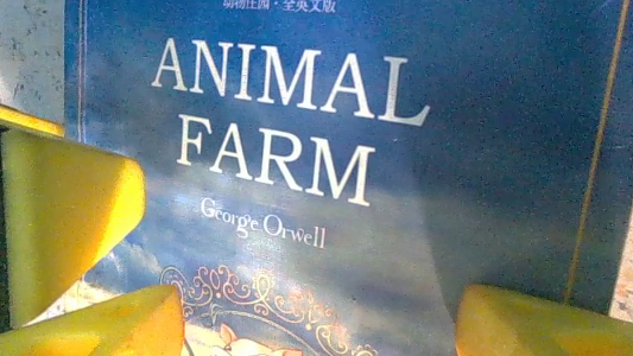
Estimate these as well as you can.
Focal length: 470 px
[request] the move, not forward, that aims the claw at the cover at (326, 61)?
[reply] To aim the arm at the cover at (326, 61), jog it 0.0 in to the right and 1.7 in up.
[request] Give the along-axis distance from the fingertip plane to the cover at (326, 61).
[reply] Moving straight along its axis, the tool tip reaches the level of the cover at (326, 61) after 1.1 in.
